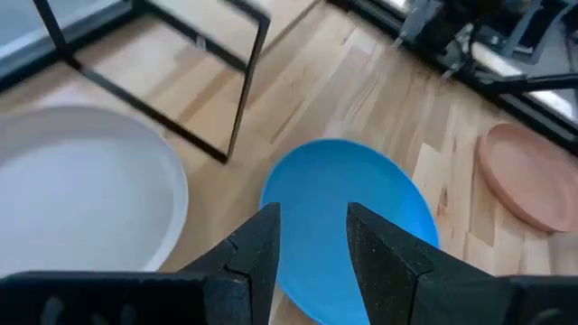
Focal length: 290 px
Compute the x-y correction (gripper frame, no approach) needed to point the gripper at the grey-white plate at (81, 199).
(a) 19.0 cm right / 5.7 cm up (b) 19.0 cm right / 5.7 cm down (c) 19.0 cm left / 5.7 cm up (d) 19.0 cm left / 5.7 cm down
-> (d) 19.0 cm left / 5.7 cm down
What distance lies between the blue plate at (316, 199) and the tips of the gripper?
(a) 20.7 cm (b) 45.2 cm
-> (a) 20.7 cm
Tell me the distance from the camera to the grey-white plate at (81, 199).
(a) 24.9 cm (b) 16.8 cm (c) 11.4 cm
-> (a) 24.9 cm
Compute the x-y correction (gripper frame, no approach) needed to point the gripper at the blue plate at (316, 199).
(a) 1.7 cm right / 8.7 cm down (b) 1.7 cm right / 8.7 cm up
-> (a) 1.7 cm right / 8.7 cm down
